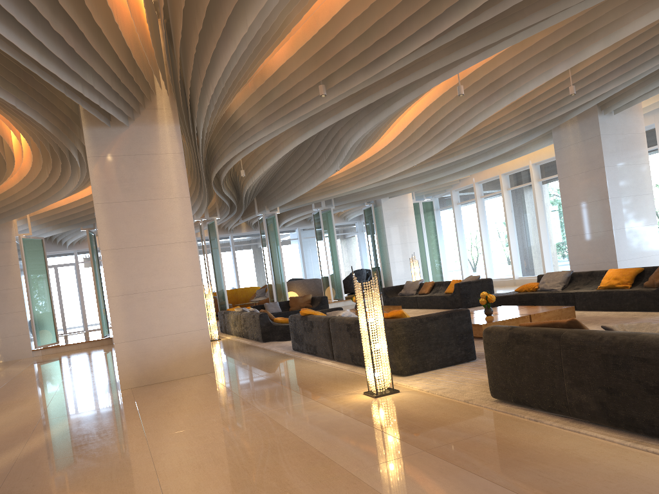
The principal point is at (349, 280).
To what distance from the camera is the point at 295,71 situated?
7668mm

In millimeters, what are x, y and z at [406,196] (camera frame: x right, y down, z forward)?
(2039, -2979, 20371)

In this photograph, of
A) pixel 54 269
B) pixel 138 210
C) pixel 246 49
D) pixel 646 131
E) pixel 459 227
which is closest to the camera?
pixel 246 49

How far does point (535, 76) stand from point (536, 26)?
6.71ft

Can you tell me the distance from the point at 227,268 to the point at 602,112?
1784cm

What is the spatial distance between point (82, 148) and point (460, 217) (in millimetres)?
13724

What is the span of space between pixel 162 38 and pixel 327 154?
494cm

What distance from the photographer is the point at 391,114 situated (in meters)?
9.63

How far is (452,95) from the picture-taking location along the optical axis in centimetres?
972

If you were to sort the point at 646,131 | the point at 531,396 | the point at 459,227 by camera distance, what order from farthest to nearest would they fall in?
the point at 459,227 → the point at 646,131 → the point at 531,396

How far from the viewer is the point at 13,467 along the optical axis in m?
4.42

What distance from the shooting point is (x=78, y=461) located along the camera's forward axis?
4.34 m

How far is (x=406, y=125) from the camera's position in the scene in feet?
38.2

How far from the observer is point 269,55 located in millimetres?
7340

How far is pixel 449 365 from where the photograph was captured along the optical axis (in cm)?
597

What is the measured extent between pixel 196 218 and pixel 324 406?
14926mm

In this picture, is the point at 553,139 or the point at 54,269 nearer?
the point at 553,139

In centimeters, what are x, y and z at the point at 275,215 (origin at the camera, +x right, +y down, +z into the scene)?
(-242, -213, 1876)

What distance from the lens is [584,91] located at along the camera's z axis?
9696 mm

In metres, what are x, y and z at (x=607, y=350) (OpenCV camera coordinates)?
(1.48, 0.41, 3.28)

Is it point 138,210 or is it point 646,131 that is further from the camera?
point 646,131

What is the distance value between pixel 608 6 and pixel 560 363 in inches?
200
